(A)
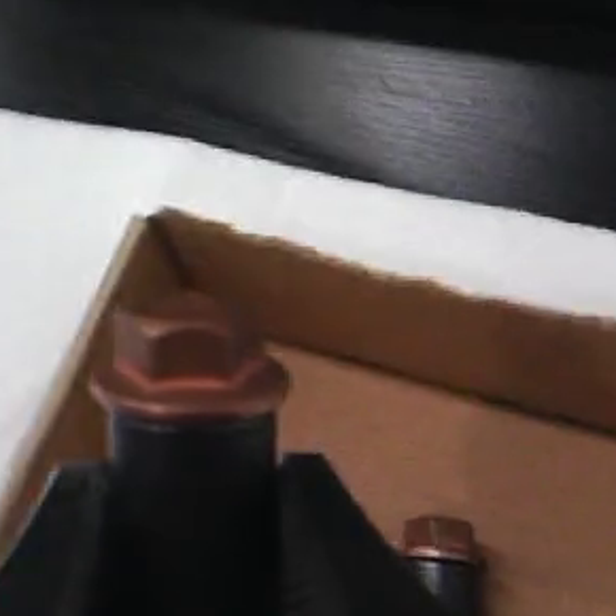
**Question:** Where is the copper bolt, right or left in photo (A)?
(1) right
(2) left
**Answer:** (2)

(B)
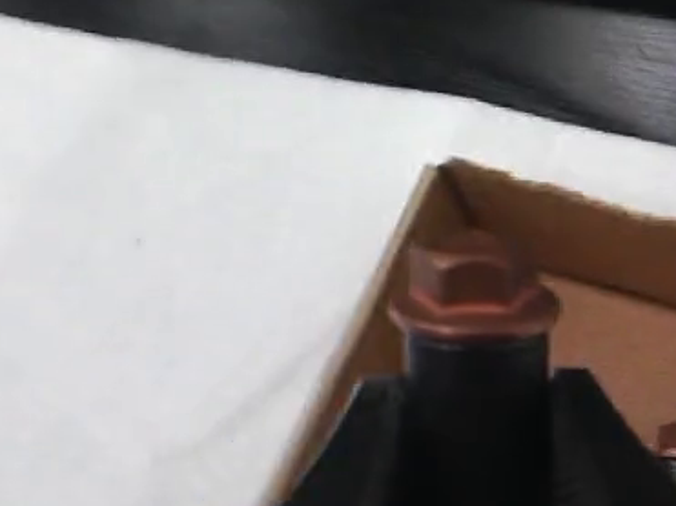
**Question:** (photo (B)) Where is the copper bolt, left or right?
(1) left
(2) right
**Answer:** (2)

